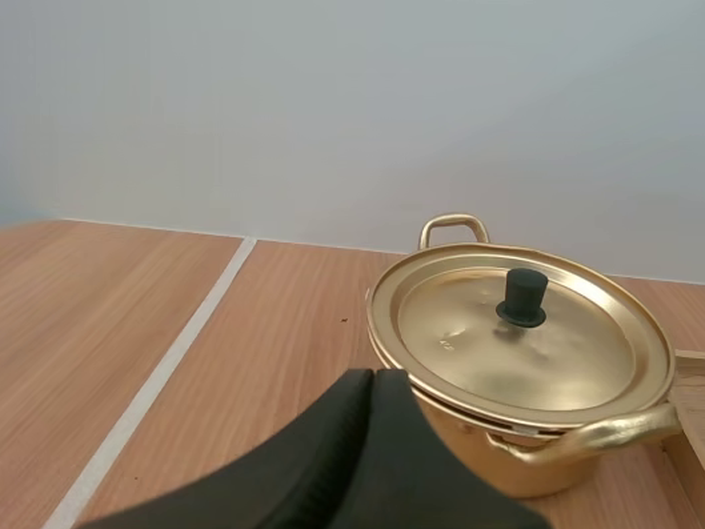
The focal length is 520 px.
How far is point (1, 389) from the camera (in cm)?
29.9
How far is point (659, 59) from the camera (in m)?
0.410
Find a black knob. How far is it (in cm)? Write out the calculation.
Position in the image: (521, 309)
Opposite edges: (517, 324), (534, 271)
Apparent size = sqrt((534 - 517)**2 + (324 - 271)**2) = 56 px
Physical size ~ 3.0 cm
Distance from the camera = focal length * physical size / apparent size = 520 * 3.0 / 56 = 27.9 cm
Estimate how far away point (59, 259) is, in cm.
42.5
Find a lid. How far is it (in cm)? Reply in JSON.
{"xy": [512, 336], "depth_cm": 27.2}
